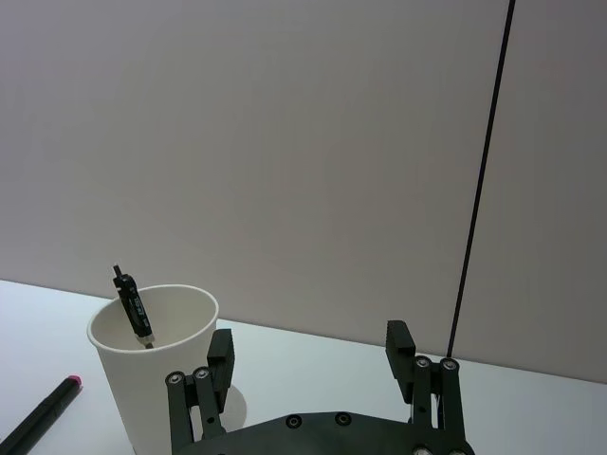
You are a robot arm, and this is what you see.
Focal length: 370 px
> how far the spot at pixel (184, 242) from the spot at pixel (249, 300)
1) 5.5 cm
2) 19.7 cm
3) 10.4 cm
3
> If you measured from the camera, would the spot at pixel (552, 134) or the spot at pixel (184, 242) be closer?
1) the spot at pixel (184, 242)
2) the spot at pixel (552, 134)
2
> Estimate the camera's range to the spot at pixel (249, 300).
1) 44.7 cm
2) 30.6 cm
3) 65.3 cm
1
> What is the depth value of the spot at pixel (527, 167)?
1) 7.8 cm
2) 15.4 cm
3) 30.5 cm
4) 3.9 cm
3
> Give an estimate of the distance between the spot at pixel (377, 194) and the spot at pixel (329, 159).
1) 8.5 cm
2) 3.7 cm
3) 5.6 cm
3
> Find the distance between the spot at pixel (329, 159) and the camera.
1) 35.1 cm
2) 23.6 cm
1
